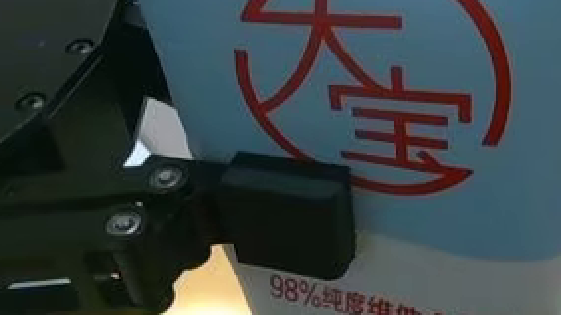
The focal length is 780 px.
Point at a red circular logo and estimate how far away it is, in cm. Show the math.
Pixel: (417, 127)
Edge pixels: (247, 3), (507, 126)
Span in pixels = √((507 − 247)² + (126 − 3)²) = 288 px
Actual span ≈ 3.7 cm
Distance = focal length × actual span ÷ span in pixels = 780 × 3.7 ÷ 288 = 10.0 cm
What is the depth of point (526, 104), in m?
0.100
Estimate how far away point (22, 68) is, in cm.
13.1
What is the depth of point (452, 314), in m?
0.127
